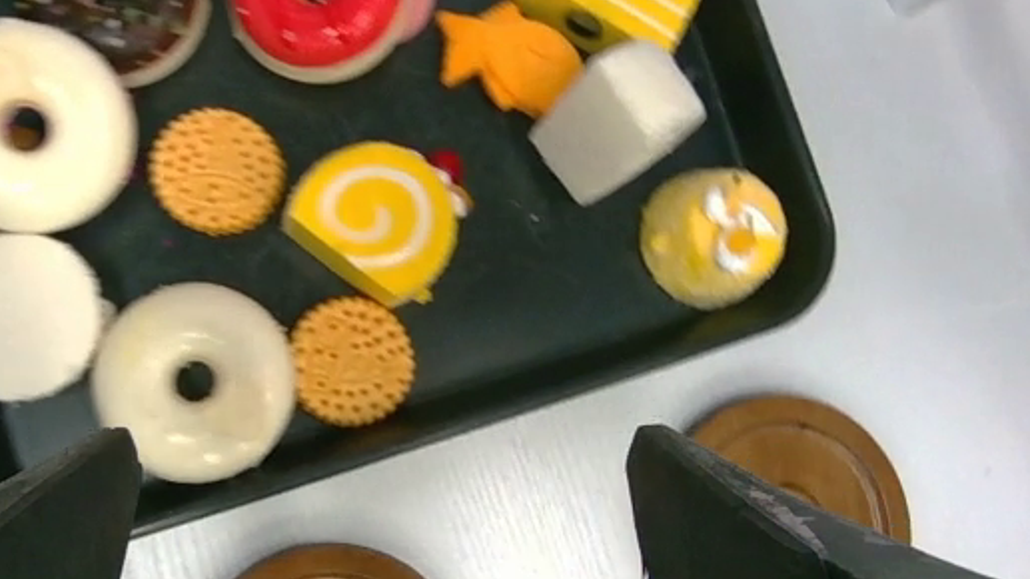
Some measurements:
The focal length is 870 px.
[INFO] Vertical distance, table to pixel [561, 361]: 0.000 m
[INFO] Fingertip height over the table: 0.183 m
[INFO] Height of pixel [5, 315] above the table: 0.031 m
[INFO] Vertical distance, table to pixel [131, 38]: 0.030 m
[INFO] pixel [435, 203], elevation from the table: 0.034 m
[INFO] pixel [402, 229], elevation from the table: 0.035 m
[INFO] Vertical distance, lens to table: 0.332 m
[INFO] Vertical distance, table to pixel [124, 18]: 0.032 m
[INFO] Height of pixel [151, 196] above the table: 0.000 m
